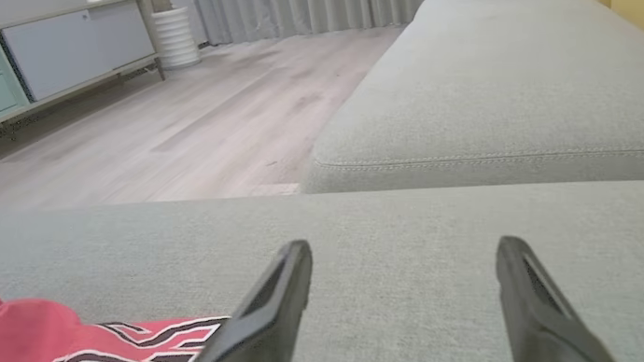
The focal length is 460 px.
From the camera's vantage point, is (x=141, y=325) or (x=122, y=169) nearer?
(x=141, y=325)

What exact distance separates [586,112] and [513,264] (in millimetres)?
477

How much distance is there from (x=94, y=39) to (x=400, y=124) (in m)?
2.461

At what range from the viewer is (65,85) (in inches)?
95.64

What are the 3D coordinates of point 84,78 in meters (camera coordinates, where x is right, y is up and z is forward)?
(-1.162, 0.501, 2.528)

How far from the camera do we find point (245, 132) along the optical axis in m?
1.818

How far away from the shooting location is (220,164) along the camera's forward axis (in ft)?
5.150

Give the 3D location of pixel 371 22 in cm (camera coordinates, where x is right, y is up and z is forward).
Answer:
(38.1, 119.8, 357.8)

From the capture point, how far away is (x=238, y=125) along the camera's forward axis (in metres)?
1.925

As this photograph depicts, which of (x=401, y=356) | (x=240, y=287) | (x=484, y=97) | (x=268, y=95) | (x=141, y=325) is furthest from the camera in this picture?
(x=268, y=95)

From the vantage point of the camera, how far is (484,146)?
496mm

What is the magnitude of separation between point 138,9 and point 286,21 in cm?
121.8

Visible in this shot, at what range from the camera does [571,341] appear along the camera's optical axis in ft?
0.230

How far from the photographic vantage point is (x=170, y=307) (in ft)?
0.909

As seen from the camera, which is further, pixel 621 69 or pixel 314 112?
pixel 314 112

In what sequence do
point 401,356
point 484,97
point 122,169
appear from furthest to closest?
point 122,169
point 484,97
point 401,356

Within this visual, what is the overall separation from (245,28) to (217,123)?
2181 millimetres

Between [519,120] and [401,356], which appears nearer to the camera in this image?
[401,356]

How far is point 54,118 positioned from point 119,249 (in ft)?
8.605

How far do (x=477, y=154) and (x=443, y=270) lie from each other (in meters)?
0.276

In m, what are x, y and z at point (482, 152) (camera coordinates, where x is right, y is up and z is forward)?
(0.176, 0.032, 0.493)

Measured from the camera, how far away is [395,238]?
29.4cm

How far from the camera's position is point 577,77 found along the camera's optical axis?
0.560m
